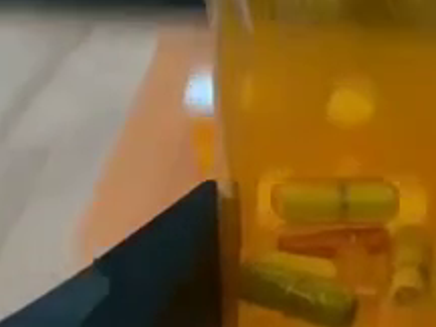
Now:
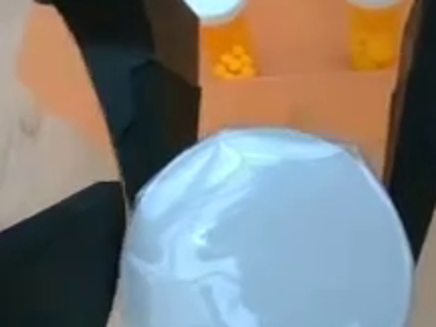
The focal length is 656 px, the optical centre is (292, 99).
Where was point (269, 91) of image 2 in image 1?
hidden
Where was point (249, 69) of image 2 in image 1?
hidden
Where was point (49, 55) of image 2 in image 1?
[106, 232]
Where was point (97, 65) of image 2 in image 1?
moved
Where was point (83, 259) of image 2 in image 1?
on the gripper
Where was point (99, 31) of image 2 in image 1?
moved
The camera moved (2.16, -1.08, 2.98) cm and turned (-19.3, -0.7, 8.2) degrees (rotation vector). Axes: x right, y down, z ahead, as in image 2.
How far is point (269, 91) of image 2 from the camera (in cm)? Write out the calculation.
In image 1: hidden, so can't triangulate
Depth by eye ≈ 24.9 cm
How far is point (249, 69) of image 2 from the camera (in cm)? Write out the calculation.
In image 1: hidden, so can't triangulate
Depth by eye ≈ 29.8 cm
